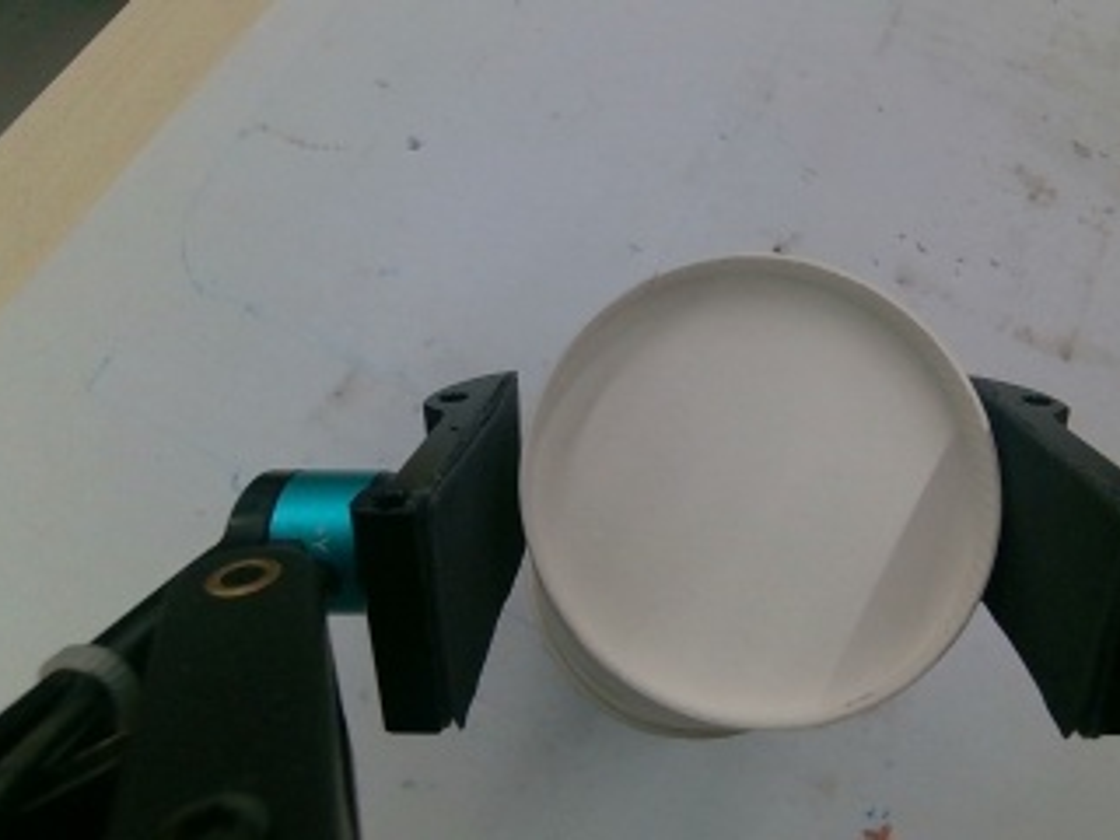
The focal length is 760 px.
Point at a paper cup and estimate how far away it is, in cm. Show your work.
Pixel: (757, 481)
Opposite edges: (739, 256), (780, 727)
Size in the image = sqrt((780 - 739)^2 + (727 - 256)^2) = 473 px
Real size ≈ 5.0 cm
Distance from the camera = focal length * real size / size in the image = 760 * 5.0 / 473 = 8.0 cm
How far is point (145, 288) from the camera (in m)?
0.285
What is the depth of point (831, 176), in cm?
31.6
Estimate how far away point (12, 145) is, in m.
0.321
